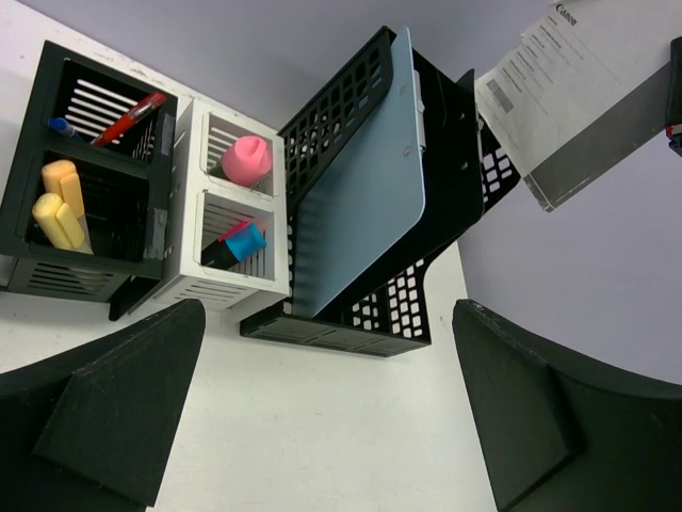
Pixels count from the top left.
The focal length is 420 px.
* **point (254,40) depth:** 519 mm
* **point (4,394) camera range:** 65 mm
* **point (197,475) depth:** 403 mm
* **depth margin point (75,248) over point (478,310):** 190 mm
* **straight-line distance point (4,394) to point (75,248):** 296 mm
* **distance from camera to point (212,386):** 445 mm
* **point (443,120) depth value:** 436 mm
